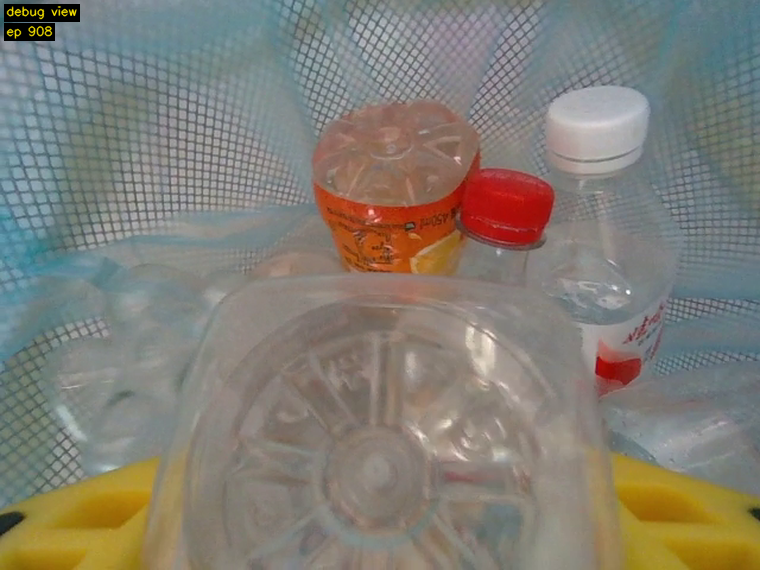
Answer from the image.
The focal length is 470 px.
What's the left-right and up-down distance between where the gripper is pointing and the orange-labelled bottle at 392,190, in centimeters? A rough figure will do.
Approximately 0 cm to the right and 3 cm up.
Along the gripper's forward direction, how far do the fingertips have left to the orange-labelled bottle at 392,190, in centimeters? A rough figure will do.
9 cm from the fingertips.
